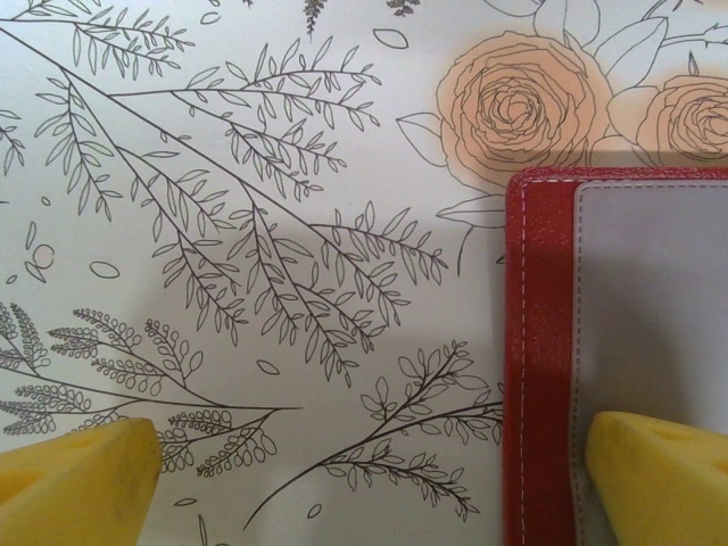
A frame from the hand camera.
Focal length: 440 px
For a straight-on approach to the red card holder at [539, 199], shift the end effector 3 centimeters to the right and 5 centimeters up.
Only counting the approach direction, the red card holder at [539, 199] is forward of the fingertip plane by 2 centimeters.
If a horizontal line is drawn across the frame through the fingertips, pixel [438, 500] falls below it.
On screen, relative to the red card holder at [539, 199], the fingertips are lower.
